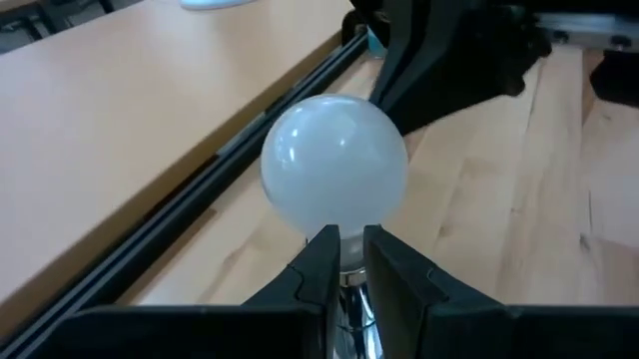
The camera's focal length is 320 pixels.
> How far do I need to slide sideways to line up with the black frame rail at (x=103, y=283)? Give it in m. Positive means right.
-0.17
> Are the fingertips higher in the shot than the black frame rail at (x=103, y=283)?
Yes.
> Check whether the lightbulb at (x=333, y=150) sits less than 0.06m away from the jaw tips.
Yes.
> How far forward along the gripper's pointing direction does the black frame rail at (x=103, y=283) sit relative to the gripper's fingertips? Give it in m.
0.10
